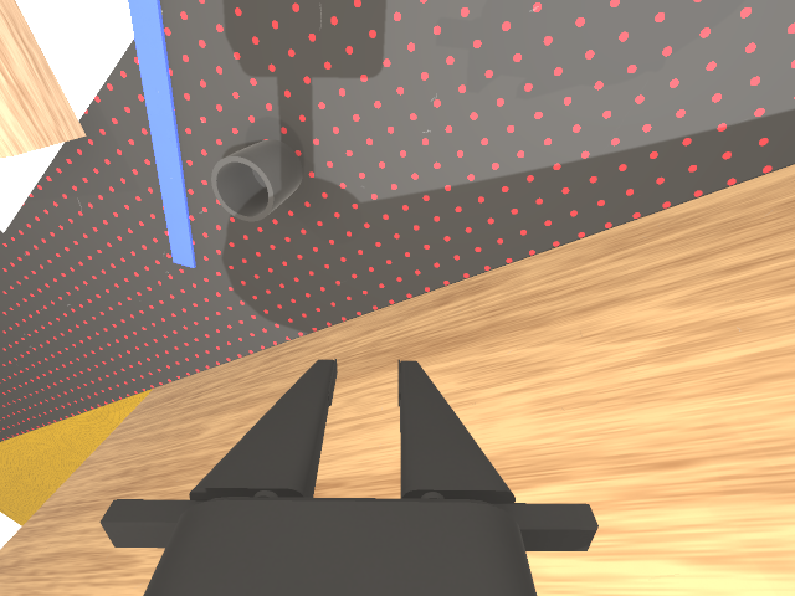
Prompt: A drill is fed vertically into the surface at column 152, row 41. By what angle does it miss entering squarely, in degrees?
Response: 0 degrees.

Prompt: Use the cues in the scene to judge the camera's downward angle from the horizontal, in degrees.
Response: 54 degrees.

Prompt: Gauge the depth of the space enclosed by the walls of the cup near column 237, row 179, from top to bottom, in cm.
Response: 4.6 cm.

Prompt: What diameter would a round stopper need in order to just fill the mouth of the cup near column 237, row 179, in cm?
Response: 3.8 cm.

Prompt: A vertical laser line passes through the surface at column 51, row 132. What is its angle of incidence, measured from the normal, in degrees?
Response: 90 degrees.

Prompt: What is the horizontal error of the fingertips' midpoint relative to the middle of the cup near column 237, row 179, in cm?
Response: 13.2 cm.

